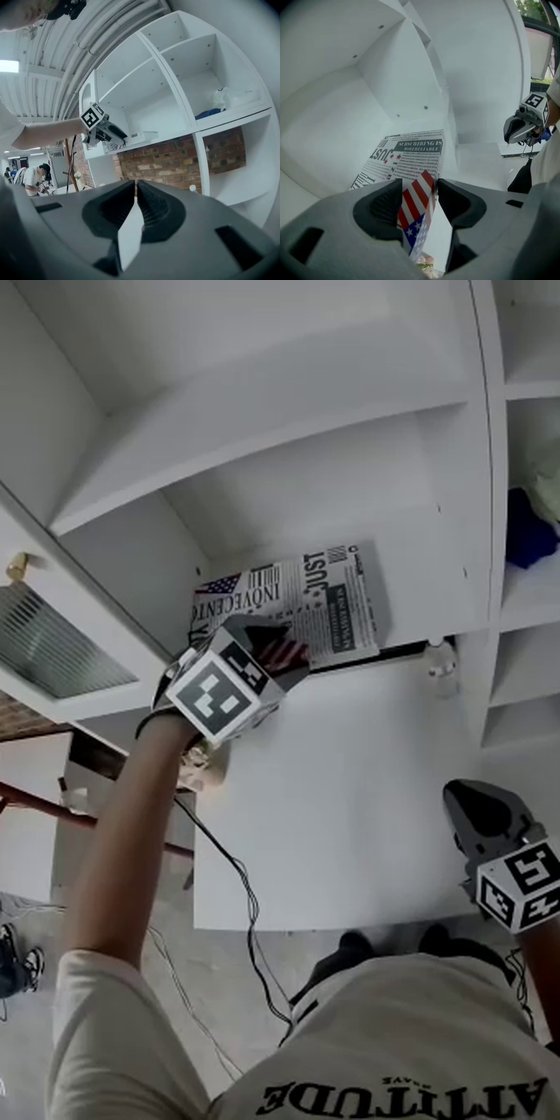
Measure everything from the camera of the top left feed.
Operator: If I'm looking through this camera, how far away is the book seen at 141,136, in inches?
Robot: 11.4 inches
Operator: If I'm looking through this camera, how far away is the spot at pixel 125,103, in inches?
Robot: 21.7 inches
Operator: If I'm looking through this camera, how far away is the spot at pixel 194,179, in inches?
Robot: 18.3 inches
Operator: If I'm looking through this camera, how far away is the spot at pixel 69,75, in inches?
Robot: 39.0 inches
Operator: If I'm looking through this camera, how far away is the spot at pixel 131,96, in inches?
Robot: 19.0 inches
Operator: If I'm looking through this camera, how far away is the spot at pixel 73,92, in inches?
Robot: 47.1 inches
